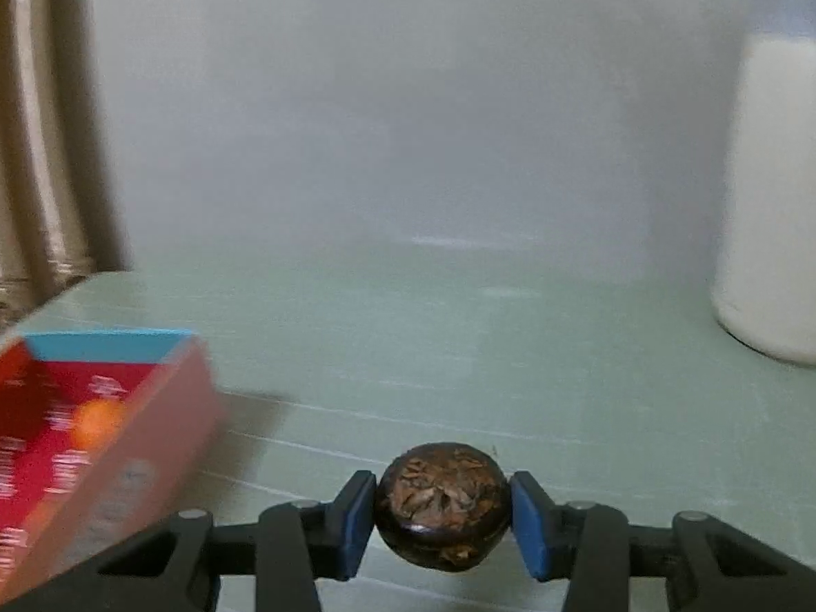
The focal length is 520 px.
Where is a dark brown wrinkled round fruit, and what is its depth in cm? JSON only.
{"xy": [442, 497], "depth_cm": 11.5}
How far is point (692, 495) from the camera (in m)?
0.20
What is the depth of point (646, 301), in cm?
38.0
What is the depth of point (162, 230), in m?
0.58
